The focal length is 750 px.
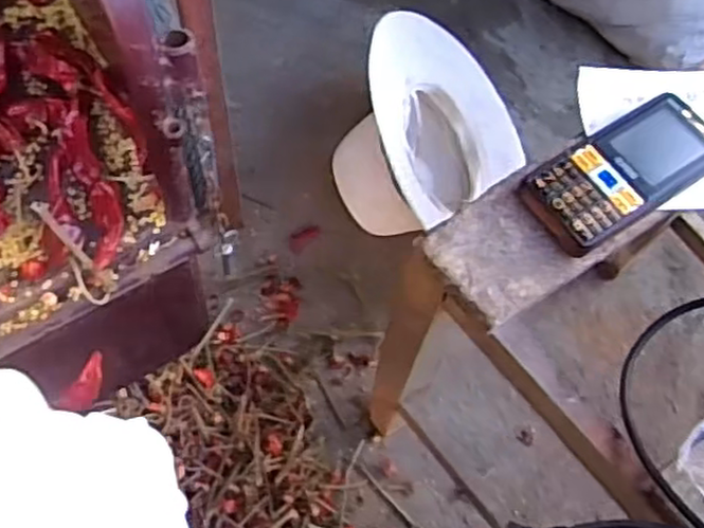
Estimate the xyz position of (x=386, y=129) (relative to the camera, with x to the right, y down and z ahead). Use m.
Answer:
(0.034, -0.136, 0.747)

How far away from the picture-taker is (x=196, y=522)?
0.72m

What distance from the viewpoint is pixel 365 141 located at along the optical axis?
85.8 cm

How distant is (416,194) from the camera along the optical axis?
2.481 feet

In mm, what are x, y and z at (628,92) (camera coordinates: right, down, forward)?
(179, -113, 495)

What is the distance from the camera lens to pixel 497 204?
46.5 cm

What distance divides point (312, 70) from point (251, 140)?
0.473 ft

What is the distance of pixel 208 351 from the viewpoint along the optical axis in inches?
33.06

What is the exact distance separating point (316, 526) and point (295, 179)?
421mm

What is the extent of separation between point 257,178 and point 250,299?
0.17m

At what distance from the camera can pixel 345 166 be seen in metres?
0.86

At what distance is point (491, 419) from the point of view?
87.6cm

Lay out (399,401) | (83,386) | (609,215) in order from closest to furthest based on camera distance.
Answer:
(83,386) < (609,215) < (399,401)

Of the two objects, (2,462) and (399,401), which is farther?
(399,401)

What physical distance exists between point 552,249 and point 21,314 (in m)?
0.33

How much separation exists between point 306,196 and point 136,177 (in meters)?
0.46

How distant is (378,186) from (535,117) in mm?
306

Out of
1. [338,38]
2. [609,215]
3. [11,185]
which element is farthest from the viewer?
[338,38]

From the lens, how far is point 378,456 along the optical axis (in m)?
0.82

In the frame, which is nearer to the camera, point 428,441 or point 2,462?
point 2,462

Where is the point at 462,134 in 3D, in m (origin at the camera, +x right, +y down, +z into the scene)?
(0.138, -0.164, 0.945)

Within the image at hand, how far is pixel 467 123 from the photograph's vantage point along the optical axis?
946 millimetres

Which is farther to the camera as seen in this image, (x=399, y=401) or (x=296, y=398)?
(x=296, y=398)
